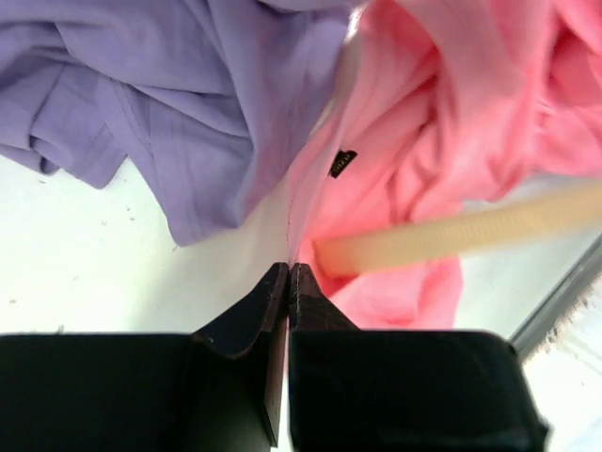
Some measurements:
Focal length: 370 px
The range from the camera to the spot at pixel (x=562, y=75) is 20.4cm.
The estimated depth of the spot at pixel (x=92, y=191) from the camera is 23.6cm.
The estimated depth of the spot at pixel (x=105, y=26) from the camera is 18.3cm.
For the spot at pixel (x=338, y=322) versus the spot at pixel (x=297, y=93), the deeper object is the spot at pixel (x=297, y=93).
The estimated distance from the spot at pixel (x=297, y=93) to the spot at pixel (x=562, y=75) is 15.0cm.
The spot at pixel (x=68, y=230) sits 24.0cm from the camera.
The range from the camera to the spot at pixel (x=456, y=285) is 26.0cm.
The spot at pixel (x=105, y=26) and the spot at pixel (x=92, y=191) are 10.1cm apart.
